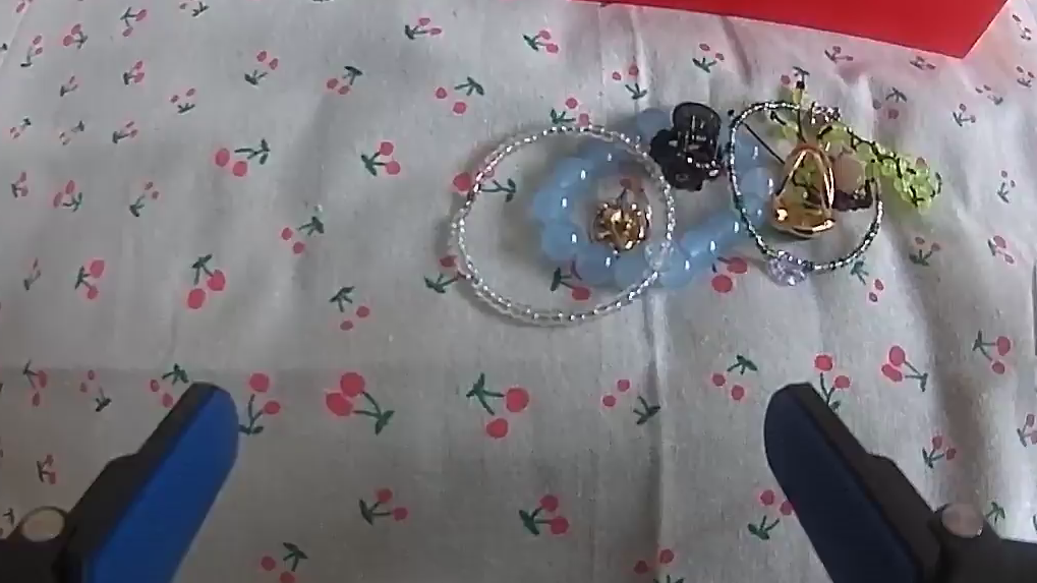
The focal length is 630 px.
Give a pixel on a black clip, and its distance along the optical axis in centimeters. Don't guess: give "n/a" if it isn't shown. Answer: (683,156), 17.7 cm
